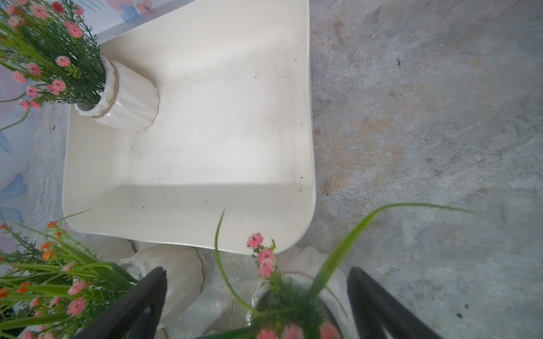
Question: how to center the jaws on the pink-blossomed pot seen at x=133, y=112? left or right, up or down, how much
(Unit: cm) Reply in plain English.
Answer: Adjust 19.5 centimeters left and 3.1 centimeters up.

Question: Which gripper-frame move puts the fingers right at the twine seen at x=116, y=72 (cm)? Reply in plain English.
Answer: Move the gripper 19.7 centimeters left, 8.3 centimeters up and 22.1 centimeters forward.

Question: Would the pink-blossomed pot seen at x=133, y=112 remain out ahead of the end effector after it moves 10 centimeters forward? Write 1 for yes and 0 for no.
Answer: 1

